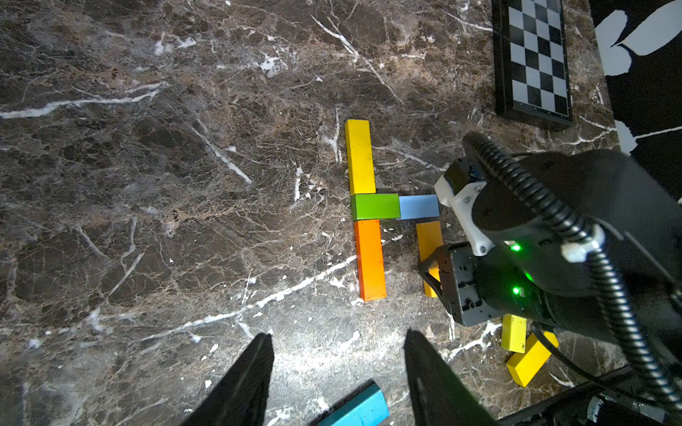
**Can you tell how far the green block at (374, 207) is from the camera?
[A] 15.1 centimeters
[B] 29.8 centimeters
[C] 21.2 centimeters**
[B] 29.8 centimeters

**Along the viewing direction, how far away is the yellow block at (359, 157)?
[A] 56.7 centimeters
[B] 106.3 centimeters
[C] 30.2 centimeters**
[C] 30.2 centimeters

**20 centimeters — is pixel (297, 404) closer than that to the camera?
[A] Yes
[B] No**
[B] No

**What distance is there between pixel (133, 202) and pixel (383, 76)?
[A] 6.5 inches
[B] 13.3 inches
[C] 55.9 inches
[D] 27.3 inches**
[B] 13.3 inches

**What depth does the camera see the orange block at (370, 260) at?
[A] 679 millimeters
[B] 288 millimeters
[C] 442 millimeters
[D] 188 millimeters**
[B] 288 millimeters

